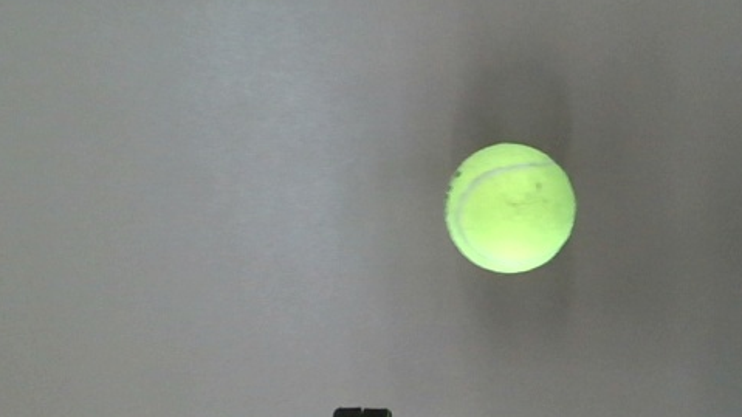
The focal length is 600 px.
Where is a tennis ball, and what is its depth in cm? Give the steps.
Pixel: (511, 200)
Opposite edges: (446, 200), (574, 216)
Size in pixels = sqrt((574 - 446)**2 + (216 - 200)**2) = 129 px
True size ~ 5.8 cm
Depth = focal length * true size / size in pixels = 600 * 5.8 / 129 = 27.0 cm
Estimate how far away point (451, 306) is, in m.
0.340
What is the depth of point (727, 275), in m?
0.338
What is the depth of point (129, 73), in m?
0.322
